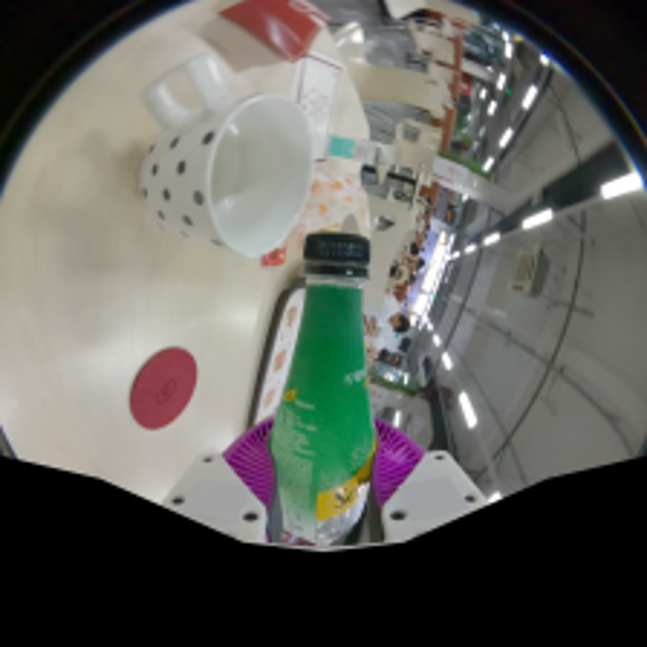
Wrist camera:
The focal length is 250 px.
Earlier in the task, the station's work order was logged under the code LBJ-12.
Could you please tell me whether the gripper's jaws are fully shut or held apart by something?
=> Held apart, around an object
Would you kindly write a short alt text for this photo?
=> A wrist-camera view of a robot gripper at a pale table with a spotted mug and a bottle, in a large indoor space.
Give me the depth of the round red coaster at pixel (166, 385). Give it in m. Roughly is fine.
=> 0.2 m
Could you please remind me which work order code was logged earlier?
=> The work order code logged earlier was LBJ-12.
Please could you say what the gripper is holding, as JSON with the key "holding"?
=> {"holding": "green bottle with a black cap"}
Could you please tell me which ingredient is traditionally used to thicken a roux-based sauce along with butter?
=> Flour
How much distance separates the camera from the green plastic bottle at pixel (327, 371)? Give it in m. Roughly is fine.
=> 0.1 m
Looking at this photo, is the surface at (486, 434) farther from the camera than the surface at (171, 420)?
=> yes
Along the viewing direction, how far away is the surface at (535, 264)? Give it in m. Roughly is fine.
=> 2.7 m
